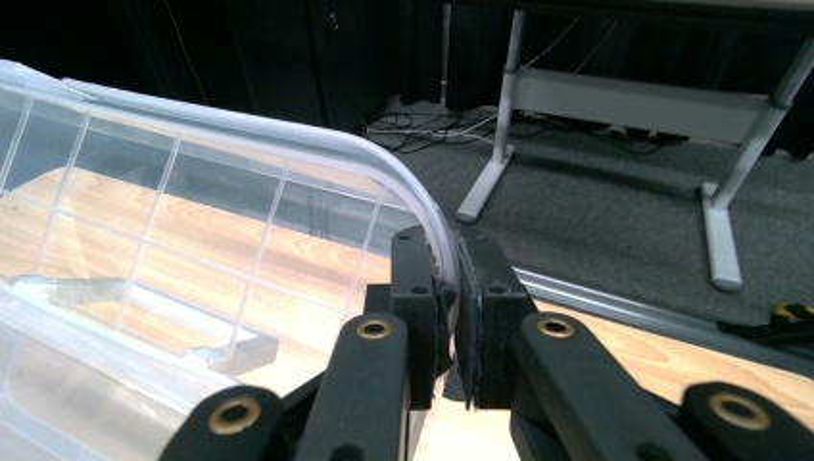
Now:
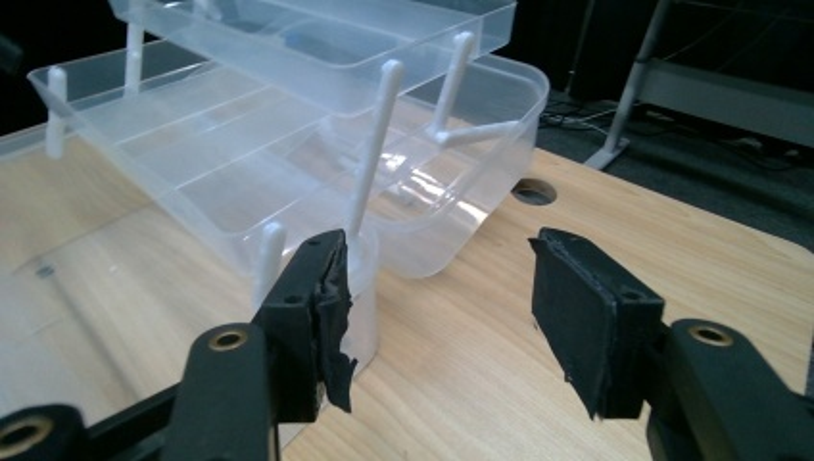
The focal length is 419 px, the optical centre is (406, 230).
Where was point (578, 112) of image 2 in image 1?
[459, 123]
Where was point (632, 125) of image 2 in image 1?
[512, 129]
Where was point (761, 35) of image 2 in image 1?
[607, 33]
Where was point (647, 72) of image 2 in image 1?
[518, 81]
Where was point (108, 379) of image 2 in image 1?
out of view
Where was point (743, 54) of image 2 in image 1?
[596, 52]
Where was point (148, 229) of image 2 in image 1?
out of view
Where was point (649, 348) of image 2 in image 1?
on the gripper
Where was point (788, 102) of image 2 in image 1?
[646, 96]
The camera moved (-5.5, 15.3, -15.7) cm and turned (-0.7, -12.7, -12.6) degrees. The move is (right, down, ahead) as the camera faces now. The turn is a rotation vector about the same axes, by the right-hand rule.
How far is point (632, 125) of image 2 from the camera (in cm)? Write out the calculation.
Match in image 1: (512, 129)
Lens distortion: small
With the camera's turn undone = (512, 129) rotated by (0.7, 12.7, 12.6) degrees = (641, 153)
Shift in y = 153 - 125 = 28 px
Pixels from centre = 153 - 230 = -77 px
Depth = (focal length * move down - pixels from centre * move ahead) / shift = (419 * 15.3 - (-77) * (-15.7)) / 28 = (6410.7 - 1208.9) / 28 = 5201.8 / 28 = 185.8 cm
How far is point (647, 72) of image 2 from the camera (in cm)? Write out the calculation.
Match in image 1: (518, 81)
Lens distortion: small
With the camera's turn undone = (518, 81) rotated by (0.7, 12.7, 12.6) degrees = (661, 102)
Shift in y = 102 - 72 = 30 px
Pixels from centre = 102 - 230 = -128 px
Depth = (focal length * move down - pixels from centre * move ahead) / shift = (419 * 15.3 - (-128) * (-15.7)) / 30 = (6410.7 - 2009.6) / 30 = 4401.1 / 30 = 146.7 cm
